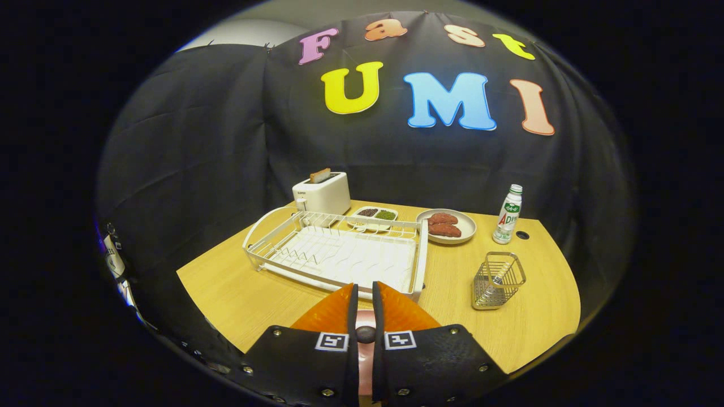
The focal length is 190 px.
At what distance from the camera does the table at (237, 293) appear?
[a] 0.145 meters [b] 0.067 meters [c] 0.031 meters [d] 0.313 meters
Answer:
[d]
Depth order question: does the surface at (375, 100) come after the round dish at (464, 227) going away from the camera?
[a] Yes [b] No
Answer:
[a]
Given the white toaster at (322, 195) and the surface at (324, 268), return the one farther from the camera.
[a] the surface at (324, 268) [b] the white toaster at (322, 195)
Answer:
[b]
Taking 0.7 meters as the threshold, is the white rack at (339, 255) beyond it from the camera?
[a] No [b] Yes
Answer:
[a]
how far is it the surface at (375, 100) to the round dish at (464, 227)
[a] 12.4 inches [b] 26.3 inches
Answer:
[b]
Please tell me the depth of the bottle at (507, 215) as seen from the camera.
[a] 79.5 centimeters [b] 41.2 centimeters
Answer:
[b]
